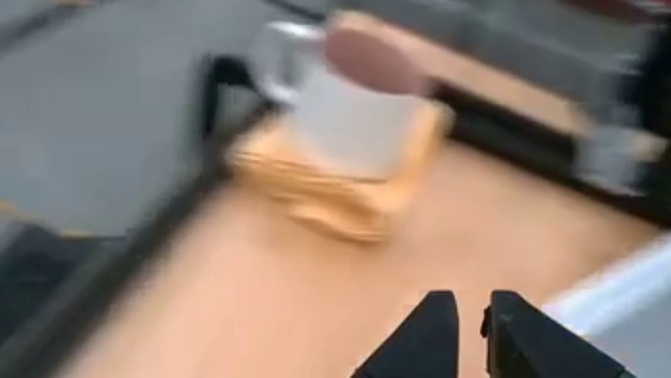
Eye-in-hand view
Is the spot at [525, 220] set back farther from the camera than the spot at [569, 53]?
No

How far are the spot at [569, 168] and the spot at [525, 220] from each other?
About 0.09 m

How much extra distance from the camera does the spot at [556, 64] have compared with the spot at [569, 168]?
About 1.83 m

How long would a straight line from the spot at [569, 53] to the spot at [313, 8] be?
About 1.07 m

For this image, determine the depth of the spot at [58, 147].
About 1.67 m

